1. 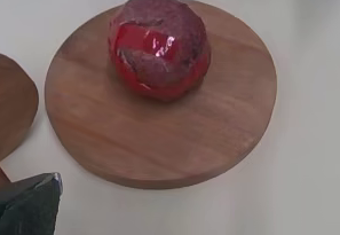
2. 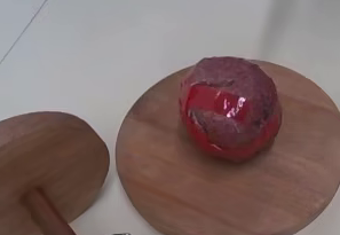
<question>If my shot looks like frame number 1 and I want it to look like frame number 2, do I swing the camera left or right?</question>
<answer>left</answer>
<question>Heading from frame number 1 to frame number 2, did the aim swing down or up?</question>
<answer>up</answer>
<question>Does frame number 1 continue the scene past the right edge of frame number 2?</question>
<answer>yes</answer>
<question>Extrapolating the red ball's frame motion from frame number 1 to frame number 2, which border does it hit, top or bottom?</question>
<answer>bottom</answer>
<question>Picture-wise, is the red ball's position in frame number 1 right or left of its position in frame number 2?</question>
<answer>left</answer>
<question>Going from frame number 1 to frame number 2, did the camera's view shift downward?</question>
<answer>no</answer>
